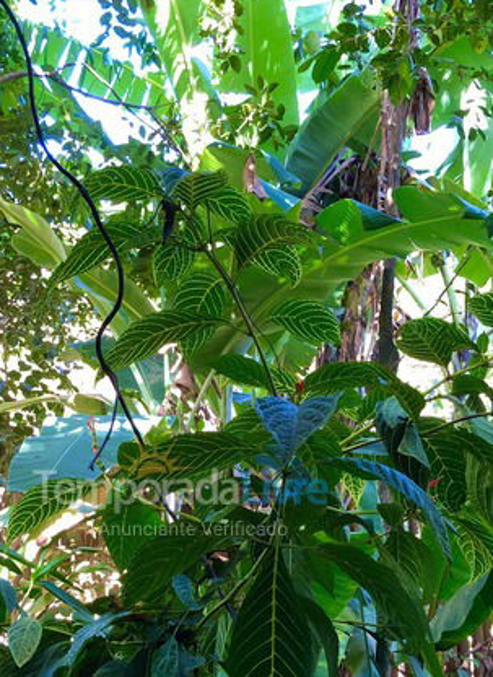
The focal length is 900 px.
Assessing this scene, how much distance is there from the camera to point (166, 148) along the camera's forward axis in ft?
8.36

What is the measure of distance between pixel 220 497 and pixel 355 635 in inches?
20.9

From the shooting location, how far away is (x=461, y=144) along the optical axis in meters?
2.86

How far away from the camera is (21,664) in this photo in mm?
692

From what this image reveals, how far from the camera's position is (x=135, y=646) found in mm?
772

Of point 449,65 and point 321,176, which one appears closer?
point 449,65

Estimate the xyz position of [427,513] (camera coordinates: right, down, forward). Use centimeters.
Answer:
(12, 11, 59)

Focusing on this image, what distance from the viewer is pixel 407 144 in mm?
2407

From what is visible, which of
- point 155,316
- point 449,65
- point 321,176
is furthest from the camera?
point 321,176

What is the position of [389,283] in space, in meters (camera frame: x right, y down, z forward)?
(0.25, -0.09, 1.61)

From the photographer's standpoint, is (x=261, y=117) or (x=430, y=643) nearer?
(x=430, y=643)

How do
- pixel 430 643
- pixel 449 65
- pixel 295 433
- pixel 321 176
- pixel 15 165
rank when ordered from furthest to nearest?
1. pixel 15 165
2. pixel 321 176
3. pixel 449 65
4. pixel 430 643
5. pixel 295 433

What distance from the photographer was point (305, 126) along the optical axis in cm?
253

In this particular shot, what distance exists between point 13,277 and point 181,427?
6.79 feet

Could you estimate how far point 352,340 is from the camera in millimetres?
1999

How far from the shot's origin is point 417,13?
1.95m

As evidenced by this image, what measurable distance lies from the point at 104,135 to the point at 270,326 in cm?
114

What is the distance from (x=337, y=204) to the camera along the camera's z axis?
67.2 inches

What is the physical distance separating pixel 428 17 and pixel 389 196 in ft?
1.24

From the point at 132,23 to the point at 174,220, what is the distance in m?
2.41

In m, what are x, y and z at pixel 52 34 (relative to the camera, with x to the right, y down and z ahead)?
(-0.86, -1.35, 4.05)

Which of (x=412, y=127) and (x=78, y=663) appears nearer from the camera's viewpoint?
(x=78, y=663)

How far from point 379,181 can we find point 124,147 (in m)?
0.57
